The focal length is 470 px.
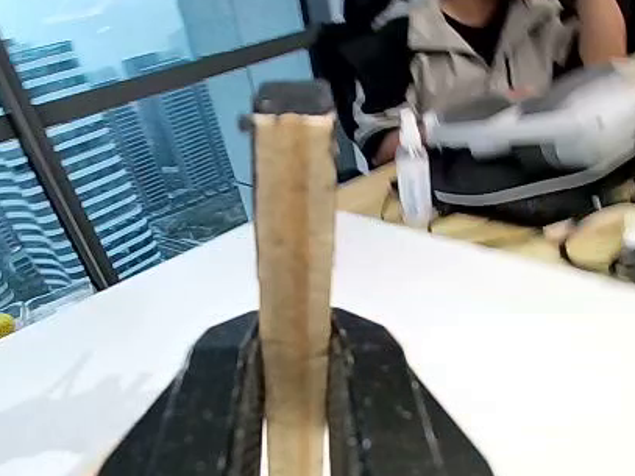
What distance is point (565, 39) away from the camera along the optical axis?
3.957 ft

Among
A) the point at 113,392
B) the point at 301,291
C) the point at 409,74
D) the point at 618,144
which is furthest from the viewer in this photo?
the point at 409,74

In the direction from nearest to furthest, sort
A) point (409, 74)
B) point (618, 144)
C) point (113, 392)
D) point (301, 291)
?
point (301, 291), point (113, 392), point (618, 144), point (409, 74)

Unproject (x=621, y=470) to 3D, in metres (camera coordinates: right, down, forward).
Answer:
(0.179, 0.137, 0.273)

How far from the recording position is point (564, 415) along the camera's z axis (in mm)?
316

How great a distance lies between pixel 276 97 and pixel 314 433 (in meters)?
0.061

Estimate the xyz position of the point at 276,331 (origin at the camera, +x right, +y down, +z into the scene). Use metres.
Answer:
(-0.007, 0.016, 0.081)

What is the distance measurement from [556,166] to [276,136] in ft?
2.014

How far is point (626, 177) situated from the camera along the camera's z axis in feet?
1.911

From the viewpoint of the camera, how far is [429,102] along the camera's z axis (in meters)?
1.180

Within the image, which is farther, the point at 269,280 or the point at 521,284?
the point at 521,284

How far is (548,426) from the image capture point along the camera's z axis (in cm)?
31.0

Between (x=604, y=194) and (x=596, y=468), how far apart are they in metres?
0.397

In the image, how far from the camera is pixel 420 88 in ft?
3.855

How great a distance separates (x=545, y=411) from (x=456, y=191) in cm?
40.4

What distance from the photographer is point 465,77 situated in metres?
1.180

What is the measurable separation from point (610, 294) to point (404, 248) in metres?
0.225

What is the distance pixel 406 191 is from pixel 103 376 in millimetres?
425

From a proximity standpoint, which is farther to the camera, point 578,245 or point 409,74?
point 409,74

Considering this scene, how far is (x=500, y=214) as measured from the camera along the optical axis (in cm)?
60.0

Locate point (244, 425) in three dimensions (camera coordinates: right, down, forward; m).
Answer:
(-0.010, 0.026, 0.063)

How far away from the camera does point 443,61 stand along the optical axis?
45.95 inches

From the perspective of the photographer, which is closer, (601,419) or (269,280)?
(269,280)
